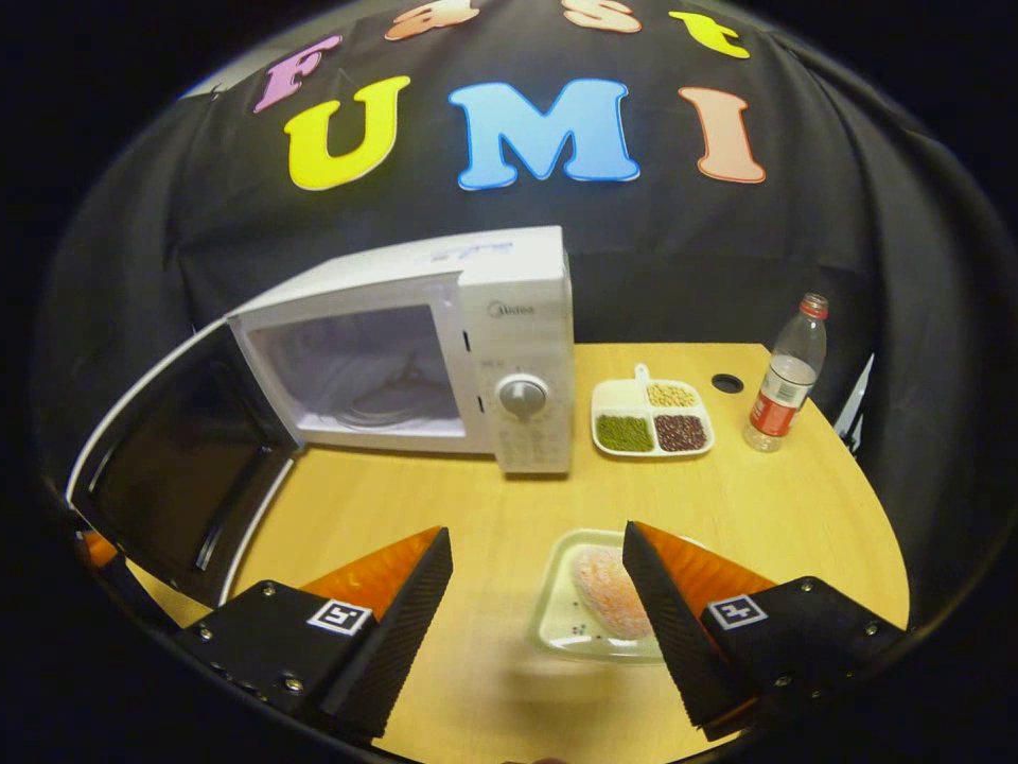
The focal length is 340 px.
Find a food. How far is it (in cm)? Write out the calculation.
Location: (624, 431)
Opposite edges: (596, 431), (650, 435)
Size in pixels = sqrt((650 - 596)^2 + (435 - 431)^2) = 54 px
Real size ≈ 6.8 cm
Distance = focal length * real size / size in pixels = 340 * 6.8 / 54 = 42.8 cm
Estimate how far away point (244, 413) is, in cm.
31.6
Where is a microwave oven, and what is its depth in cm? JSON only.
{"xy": [402, 351], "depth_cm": 54.5}
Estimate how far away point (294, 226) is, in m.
0.508
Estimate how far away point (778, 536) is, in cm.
24.8
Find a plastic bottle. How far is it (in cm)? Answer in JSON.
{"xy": [799, 348], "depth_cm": 26.4}
